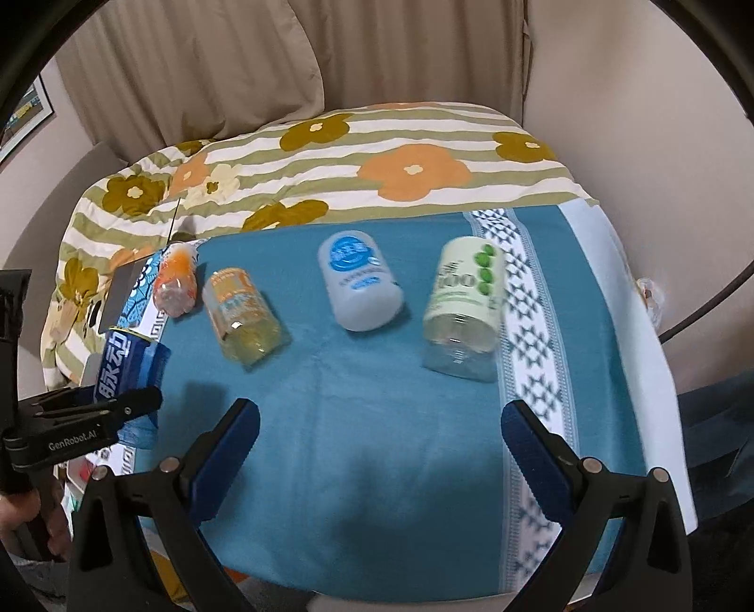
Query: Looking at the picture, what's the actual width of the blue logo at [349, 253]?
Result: 1.5 inches.
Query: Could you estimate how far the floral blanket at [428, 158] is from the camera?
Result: 28.2 inches.
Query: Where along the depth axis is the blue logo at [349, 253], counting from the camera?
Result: 9.5 inches.
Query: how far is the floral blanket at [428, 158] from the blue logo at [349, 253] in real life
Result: 25.4 inches.
